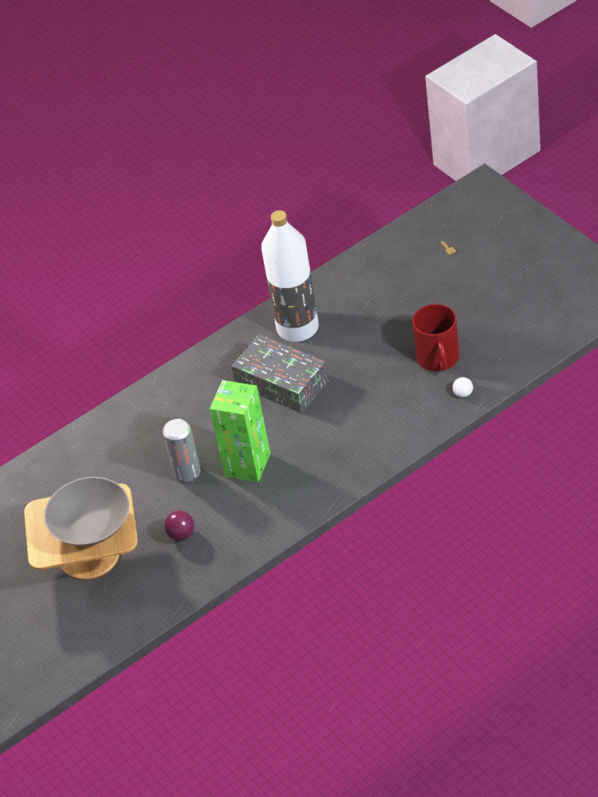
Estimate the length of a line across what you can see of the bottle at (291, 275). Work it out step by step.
Real size ≈ 8.7 cm
Edge pixels: (267, 279), (310, 272)
Size in the image = sqrt((310 - 267)^2 + (279 - 272)^2) = 44 px
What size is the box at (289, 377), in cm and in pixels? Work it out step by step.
Real size ≈ 17.6 cm
Edge pixels: (240, 356), (320, 390)
Size in the image = sqrt((320 - 240)^2 + (390 - 356)^2) = 87 px
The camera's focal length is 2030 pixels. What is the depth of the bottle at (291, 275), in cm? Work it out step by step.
Distance = focal length * real size / size in the image = 2030 * 8.7 / 44 = 401.4 cm
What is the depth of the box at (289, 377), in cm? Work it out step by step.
Distance = focal length * real size / size in the image = 2030 * 17.6 / 87 = 410.7 cm
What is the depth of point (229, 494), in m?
3.90
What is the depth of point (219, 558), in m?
3.80
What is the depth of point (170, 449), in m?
3.87
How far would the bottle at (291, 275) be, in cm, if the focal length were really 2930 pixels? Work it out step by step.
Distance = focal length * real size / size in the image = 2930 * 8.7 / 44 = 579.3 cm
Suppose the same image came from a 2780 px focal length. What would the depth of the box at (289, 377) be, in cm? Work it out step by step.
Distance = focal length * real size / size in the image = 2780 * 17.6 / 87 = 562.4 cm
